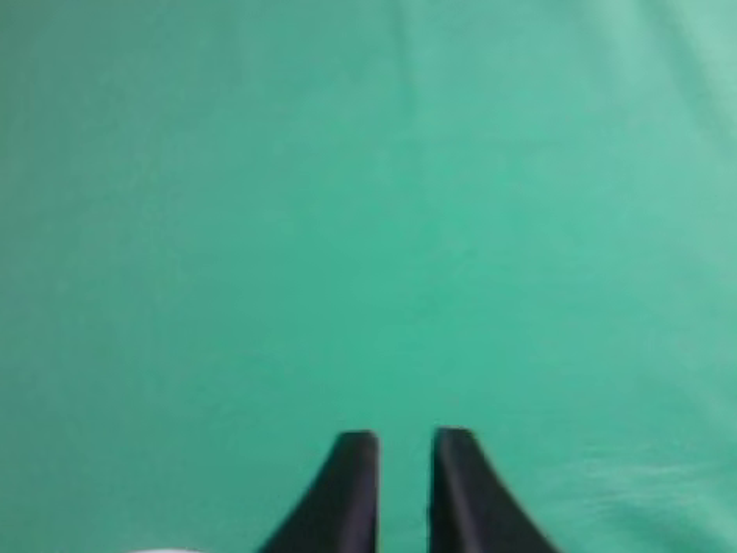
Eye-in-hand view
Give the depth of point (x=247, y=267) relative to the camera.
334 millimeters

What's the depth of point (x=455, y=57) in this frame?
361 millimeters

Is it more than 800 millimeters from the camera to the cloth at pixel (x=414, y=172)? True or false?
false

What's the depth of point (x=314, y=266) in this frame?
335 millimeters

the depth at point (x=219, y=180)?
344 millimeters

Estimate how far from the lens point (x=417, y=436) is.
318 millimeters

distance camera point (x=594, y=208)
344 millimeters

